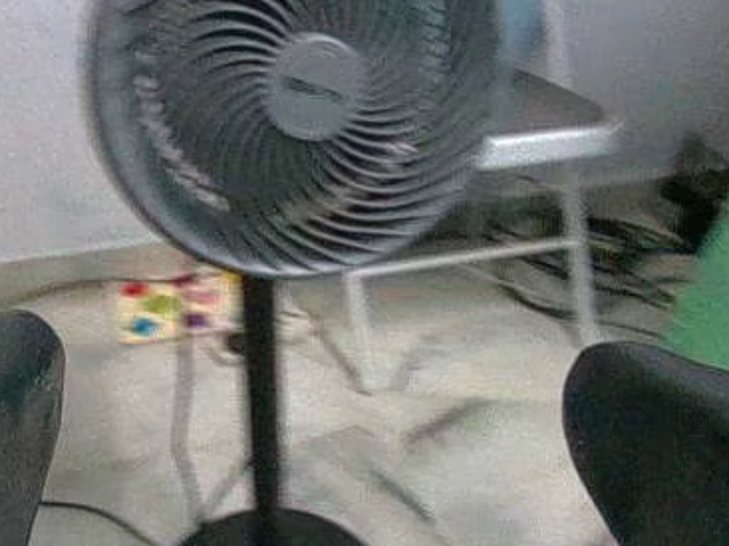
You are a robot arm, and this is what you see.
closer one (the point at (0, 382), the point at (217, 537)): the point at (0, 382)
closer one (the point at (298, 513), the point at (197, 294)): the point at (298, 513)
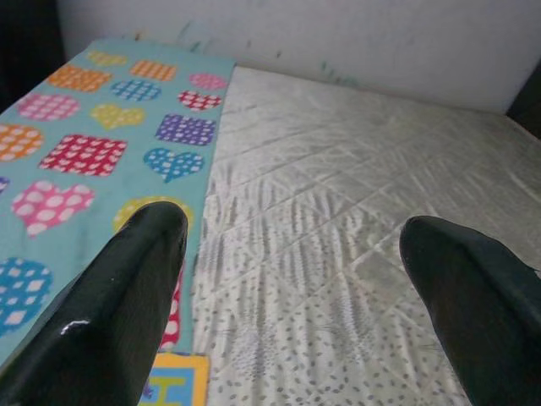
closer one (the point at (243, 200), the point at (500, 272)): the point at (500, 272)
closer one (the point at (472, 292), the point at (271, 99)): the point at (472, 292)
